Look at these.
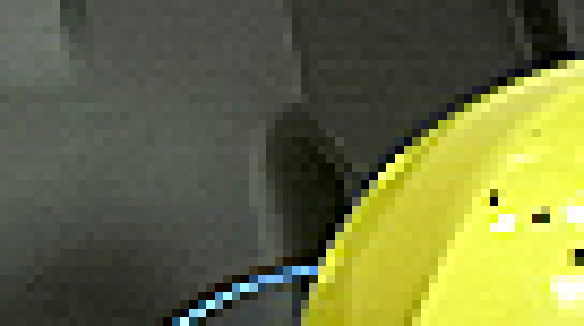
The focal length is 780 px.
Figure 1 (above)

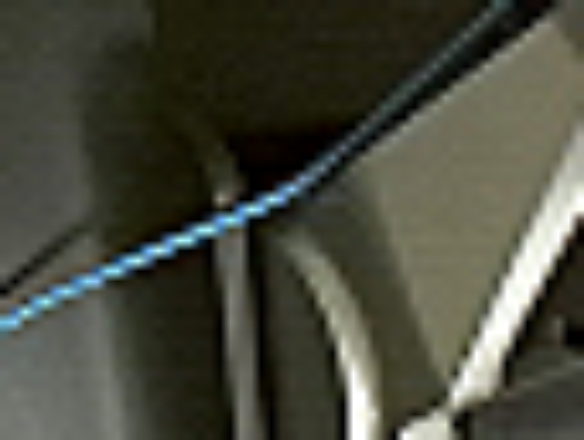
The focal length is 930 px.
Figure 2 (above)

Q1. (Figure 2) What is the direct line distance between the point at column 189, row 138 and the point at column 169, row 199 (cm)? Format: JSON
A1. {"estimate_cm": 2.4}

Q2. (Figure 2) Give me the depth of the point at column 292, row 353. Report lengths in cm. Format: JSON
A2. {"estimate_cm": 31.1}

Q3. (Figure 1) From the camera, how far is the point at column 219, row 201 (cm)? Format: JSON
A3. {"estimate_cm": 43.8}

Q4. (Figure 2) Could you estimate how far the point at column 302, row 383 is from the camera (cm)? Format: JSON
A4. {"estimate_cm": 31.0}

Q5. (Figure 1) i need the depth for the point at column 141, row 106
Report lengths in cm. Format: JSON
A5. {"estimate_cm": 43.3}

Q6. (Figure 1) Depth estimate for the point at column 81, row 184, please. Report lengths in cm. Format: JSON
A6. {"estimate_cm": 41.5}

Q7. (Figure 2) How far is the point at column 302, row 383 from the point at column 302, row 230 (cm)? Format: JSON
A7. {"estimate_cm": 5.0}

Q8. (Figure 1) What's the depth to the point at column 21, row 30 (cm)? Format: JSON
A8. {"estimate_cm": 41.6}

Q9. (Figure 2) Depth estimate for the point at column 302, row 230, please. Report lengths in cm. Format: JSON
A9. {"estimate_cm": 30.6}

